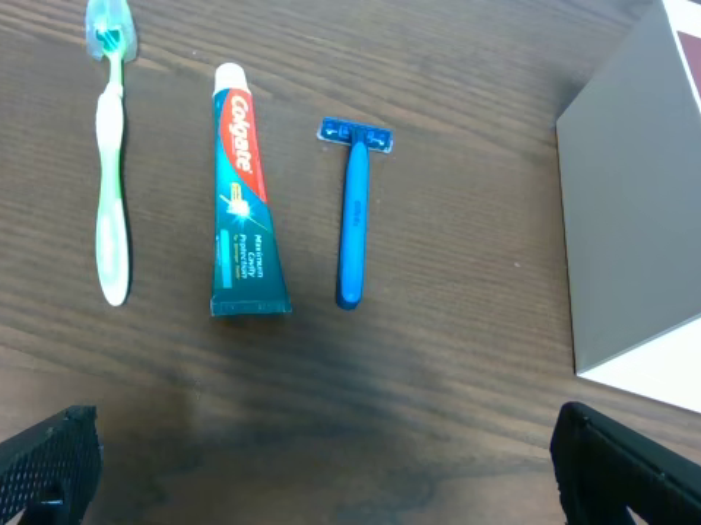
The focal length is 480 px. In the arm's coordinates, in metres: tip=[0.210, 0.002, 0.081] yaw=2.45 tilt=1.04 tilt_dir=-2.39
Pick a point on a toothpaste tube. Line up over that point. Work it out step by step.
Toothpaste tube: at (250, 292)
Spot straight below the gripper: (259, 490)
Offset right in the image ≈ -0.011 m
Offset up in the image ≈ 0.076 m
Image right, in the arm's axes = (cos(yaw), sin(yaw)) = (cos(2.45), sin(2.45)) = (-0.770, 0.638)
Image up, in the arm's axes = (-sin(yaw), cos(yaw)) = (-0.638, -0.770)
Move = offset right × image right + offset up × image up = -0.011 × (-0.770, 0.638) + 0.076 × (-0.638, -0.770) = (-0.040, -0.066) m
Target = tip + move = (0.210, 0.002) + (-0.040, -0.066) = (0.170, -0.064) m
Distance to move = √((-0.040)² + (-0.066)²) = 0.077 m
Lined up before the move (within 0.02 m)? 0.077 ≥ 0.02, so no
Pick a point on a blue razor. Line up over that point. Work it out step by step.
Blue razor: at (364, 137)
Spot straight below the gripper: (259, 490)
Offset right in the image ≈ 0.045 m
Offset up in the image ≈ 0.180 m
Image right, in the arm's axes = (cos(yaw), sin(yaw)) = (cos(2.45), sin(2.45)) = (-0.770, 0.638)
Image up, in the arm's axes = (-sin(yaw), cos(yaw)) = (-0.638, -0.770)
Move = offset right × image right + offset up × image up = 0.045 × (-0.770, 0.638) + 0.180 × (-0.638, -0.770) = (-0.149, -0.110) m
Target = tip + move = (0.210, 0.002) + (-0.149, -0.110) = (0.061, -0.108) m
Distance to move = √((-0.149)² + (-0.110)²) = 0.185 m
Lined up before the move (within 0.02 m)? 0.185 ≥ 0.02, so no
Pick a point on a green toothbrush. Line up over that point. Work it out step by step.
Green toothbrush: at (111, 29)
Spot straight below the gripper: (259, 490)
Offset right in the image ≈ -0.100 m
Offset up in the image ≈ 0.224 m
Image right, in the arm's axes = (cos(yaw), sin(yaw)) = (cos(2.45), sin(2.45)) = (-0.770, 0.638)
Image up, in the arm's axes = (-sin(yaw), cos(yaw)) = (-0.638, -0.770)
Move = offset right × image right + offset up × image up = -0.100 × (-0.770, 0.638) + 0.224 × (-0.638, -0.770) = (-0.066, -0.236) m
Target = tip + move = (0.210, 0.002) + (-0.066, -0.236) = (0.144, -0.234) m
Distance to move = √((-0.066)² + (-0.236)²) = 0.245 m
Lined up before the move (within 0.02 m)? 0.245 ≥ 0.02, so no
